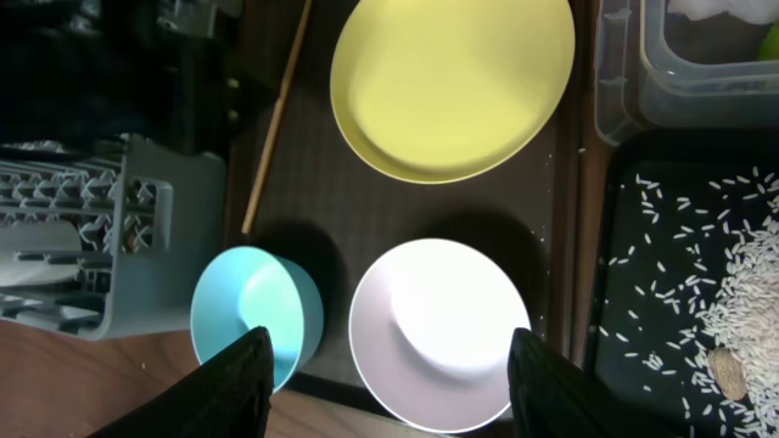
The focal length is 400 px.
Vertical direction of the yellow plate seen at (450, 73) from the black tray seen at (683, 158) in the frame: up
To place the yellow plate seen at (450, 73) at the black tray seen at (683, 158), the robot would have to move it horizontally to the right in the image.
